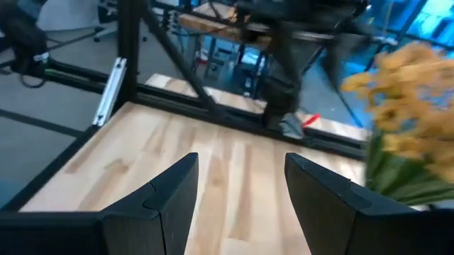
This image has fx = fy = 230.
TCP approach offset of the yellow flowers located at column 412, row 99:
100 mm
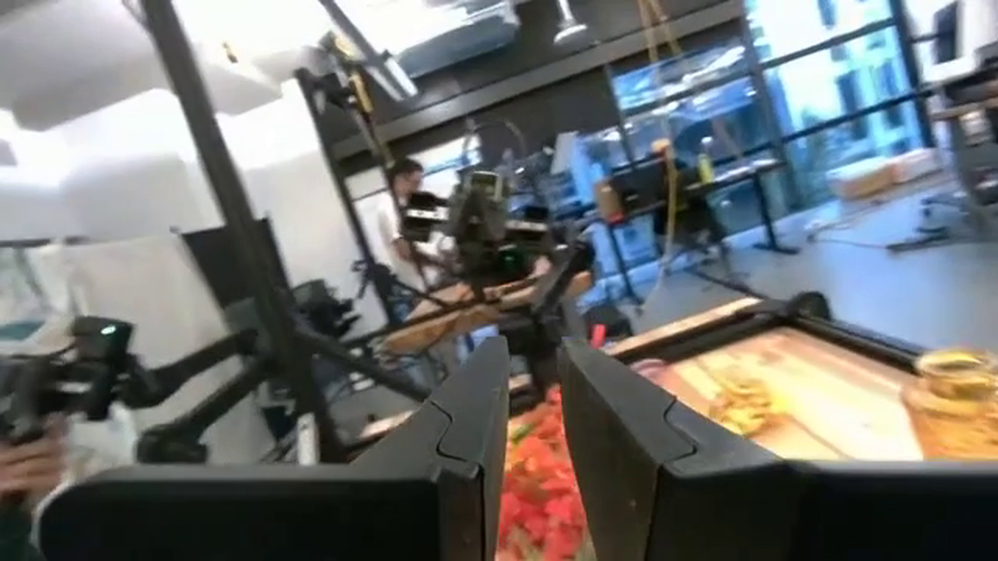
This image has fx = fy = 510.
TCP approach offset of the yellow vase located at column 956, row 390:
191 mm
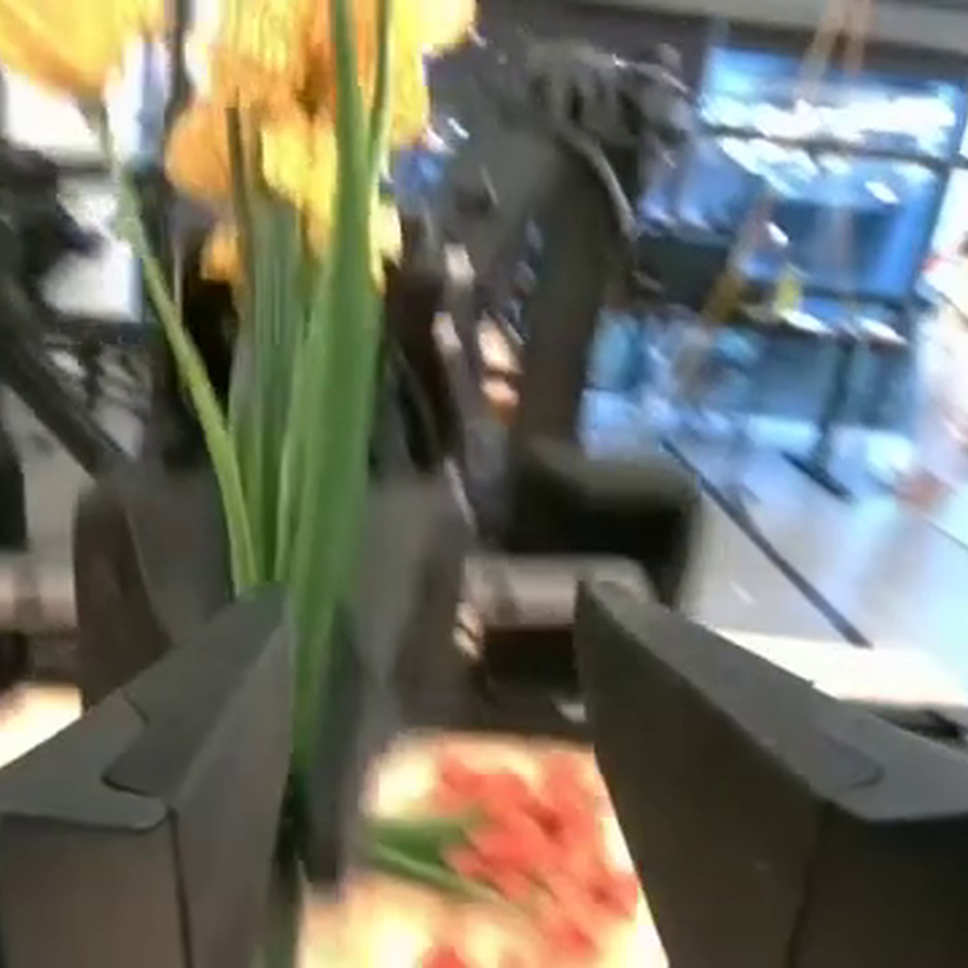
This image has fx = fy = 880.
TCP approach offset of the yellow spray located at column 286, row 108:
47 mm
